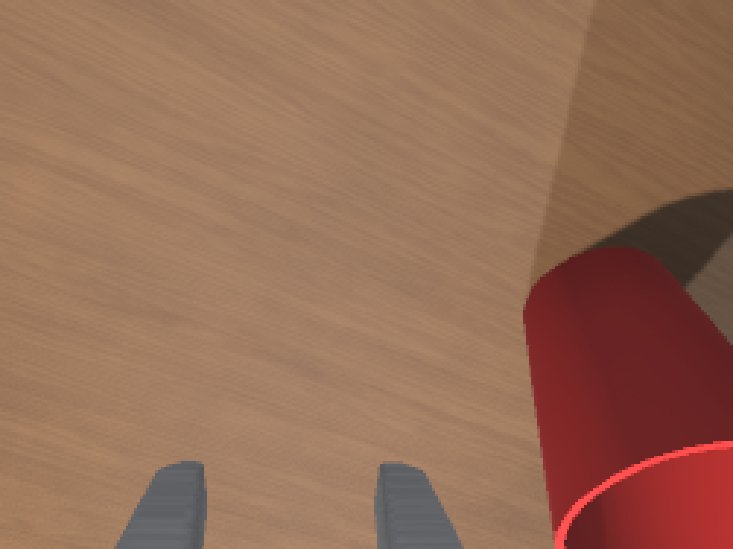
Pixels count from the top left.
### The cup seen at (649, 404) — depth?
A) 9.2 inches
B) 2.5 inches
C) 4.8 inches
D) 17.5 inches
A)

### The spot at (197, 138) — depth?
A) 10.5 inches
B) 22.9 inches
A)

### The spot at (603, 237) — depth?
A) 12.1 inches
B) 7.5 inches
A)

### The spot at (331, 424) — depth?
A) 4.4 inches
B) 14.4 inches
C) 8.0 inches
B)

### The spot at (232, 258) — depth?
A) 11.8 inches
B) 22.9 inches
A)

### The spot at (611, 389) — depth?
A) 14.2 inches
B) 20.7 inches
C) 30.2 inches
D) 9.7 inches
D)

